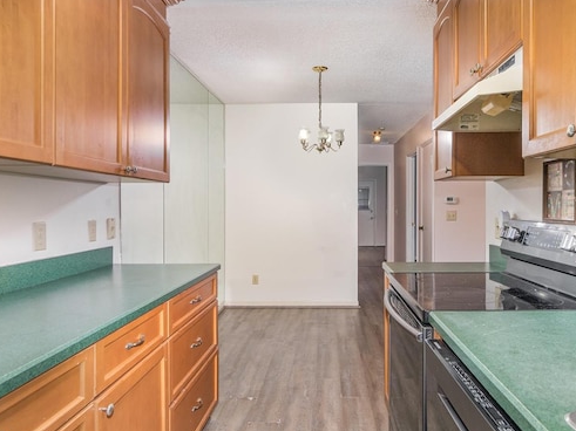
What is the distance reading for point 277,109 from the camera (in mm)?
4363

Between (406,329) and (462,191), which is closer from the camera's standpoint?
(406,329)

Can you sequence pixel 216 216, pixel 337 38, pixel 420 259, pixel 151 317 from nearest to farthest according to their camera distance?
pixel 151 317 → pixel 337 38 → pixel 216 216 → pixel 420 259

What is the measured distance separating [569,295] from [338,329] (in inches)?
98.0

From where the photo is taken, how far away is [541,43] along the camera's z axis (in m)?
1.06

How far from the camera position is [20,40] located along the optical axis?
114 cm

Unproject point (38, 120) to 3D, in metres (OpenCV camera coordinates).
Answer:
(-0.76, -0.29, 1.19)

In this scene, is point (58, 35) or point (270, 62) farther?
point (270, 62)

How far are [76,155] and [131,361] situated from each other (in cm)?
74

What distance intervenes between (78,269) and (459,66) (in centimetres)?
212

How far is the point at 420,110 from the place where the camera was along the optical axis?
452cm

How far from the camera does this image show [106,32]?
5.05ft

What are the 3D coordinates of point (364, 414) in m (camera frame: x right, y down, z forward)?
(0.45, 1.17, 2.09)

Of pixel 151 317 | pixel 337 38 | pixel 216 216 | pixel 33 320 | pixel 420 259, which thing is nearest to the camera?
pixel 33 320

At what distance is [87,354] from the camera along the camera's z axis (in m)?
1.04

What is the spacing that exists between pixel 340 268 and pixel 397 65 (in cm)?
231

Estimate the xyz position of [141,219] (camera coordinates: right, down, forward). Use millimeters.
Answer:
(-1002, 30, 2629)

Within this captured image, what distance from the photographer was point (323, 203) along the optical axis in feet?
14.1

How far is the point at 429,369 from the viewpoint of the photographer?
3.59 feet

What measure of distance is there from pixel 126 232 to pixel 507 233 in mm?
2189

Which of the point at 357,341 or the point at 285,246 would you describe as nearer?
the point at 357,341

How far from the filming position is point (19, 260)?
5.16ft

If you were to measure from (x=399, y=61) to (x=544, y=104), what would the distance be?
217 cm
